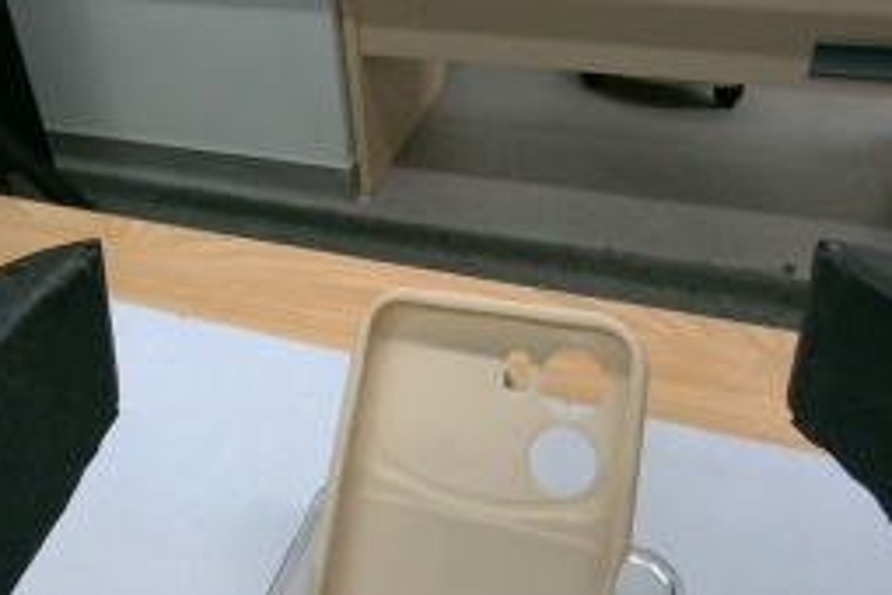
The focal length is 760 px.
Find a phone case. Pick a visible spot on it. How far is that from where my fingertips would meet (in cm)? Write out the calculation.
Where the fingertips would meet: at (443, 266), depth ~ 11.2 cm
Phone case: at (484, 502), depth ~ 20.6 cm
Forward = object depth - fingertip depth = 20.6 - 11.2 = 9.4 cm
Right of the fingertips ~ 1.9 cm
Down from the fingertips ~ 6.9 cm
Total distance = sqrt(forward**2 + right**2 + down**2) = sqrt(9.4**2 + 1.9**2 + 6.9**2) = 11.8 cm
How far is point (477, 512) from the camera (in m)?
0.205
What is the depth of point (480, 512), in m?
0.205
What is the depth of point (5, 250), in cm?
49.7
